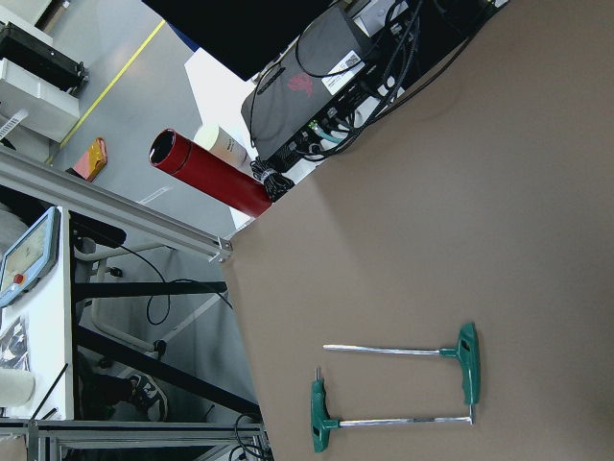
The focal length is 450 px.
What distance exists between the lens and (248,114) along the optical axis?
85.6cm

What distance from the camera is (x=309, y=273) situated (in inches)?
24.61

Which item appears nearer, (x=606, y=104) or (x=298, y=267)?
(x=606, y=104)

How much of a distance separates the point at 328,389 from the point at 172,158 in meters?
0.397

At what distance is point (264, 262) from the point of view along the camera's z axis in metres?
0.685

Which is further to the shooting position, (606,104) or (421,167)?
(421,167)

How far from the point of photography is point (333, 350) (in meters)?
0.562

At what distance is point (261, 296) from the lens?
664 mm

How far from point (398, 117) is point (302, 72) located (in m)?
0.250

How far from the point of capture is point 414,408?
1.566ft

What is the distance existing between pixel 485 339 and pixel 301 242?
28.9 centimetres

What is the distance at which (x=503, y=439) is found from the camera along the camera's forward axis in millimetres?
418

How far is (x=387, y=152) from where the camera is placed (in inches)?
24.11

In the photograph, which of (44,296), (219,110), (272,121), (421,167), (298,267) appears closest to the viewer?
(421,167)

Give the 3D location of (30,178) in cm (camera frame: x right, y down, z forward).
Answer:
(-32.0, -6.4, 51.4)

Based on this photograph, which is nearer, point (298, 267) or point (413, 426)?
point (413, 426)

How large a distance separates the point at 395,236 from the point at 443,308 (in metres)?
0.111

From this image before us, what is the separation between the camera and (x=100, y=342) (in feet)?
4.043

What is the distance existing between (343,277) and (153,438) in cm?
83.5

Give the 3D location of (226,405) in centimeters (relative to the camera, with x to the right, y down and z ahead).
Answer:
(-26.2, 56.1, 145.3)

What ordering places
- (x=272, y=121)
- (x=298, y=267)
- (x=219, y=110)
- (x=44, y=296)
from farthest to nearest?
(x=44, y=296) → (x=219, y=110) → (x=272, y=121) → (x=298, y=267)

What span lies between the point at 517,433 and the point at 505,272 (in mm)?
156

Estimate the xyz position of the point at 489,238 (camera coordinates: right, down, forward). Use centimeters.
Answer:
(20.0, 0.6, 49.1)
